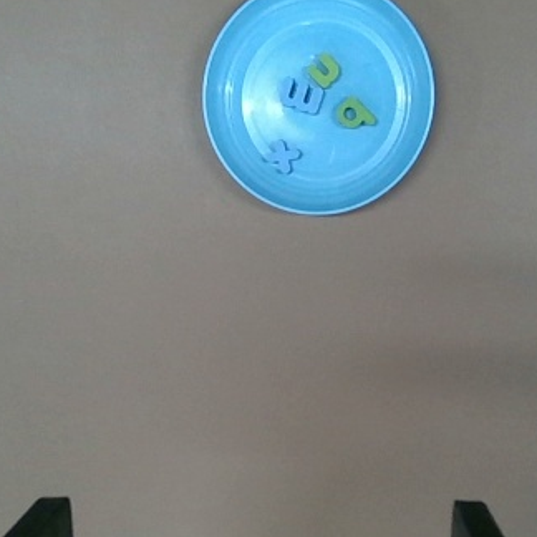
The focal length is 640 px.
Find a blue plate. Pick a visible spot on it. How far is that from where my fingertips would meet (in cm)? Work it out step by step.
Where the fingertips would meet: pixel (261, 536), depth ≈ 16.4 cm
Blue plate: pixel (317, 72), depth ≈ 56.3 cm
Forward = object depth - fingertip depth = 56.3 - 16.4 = 39.9 cm
Right of the fingertips ≈ 2.4 cm
Down from the fingertips ≈ -25.7 cm
Total distance = sqrt(forward^2 + right^2 + down^2) = sqrt(39.9^2 + 2.4^2 + (-25.7)^2) = 47.5 cm
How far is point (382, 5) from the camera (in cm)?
53.9
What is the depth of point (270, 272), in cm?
60.7
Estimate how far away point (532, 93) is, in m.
0.57
